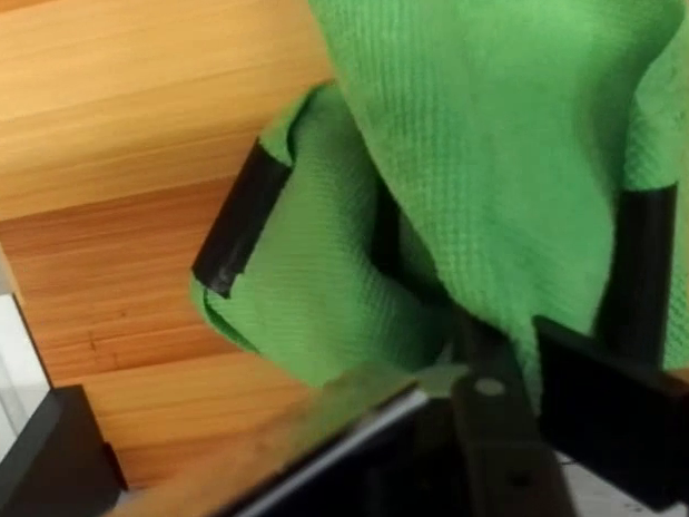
farther from camera (pixel column 75, row 115 vs pixel column 48, row 396):
Pixel column 48, row 396
pixel column 592, row 310 camera depth:
6.3 inches
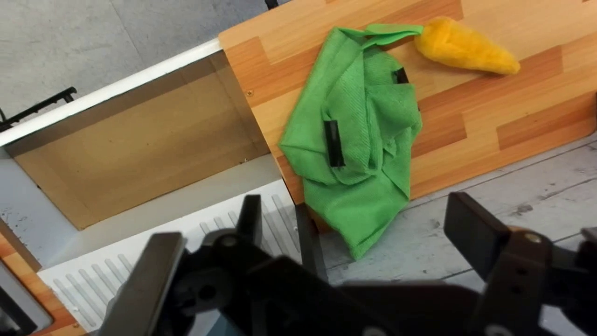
farther from camera (pixel column 540, row 253 vs pixel column 576, row 185):
Pixel column 576, row 185
pixel column 573, row 183 camera depth:
12.4 inches
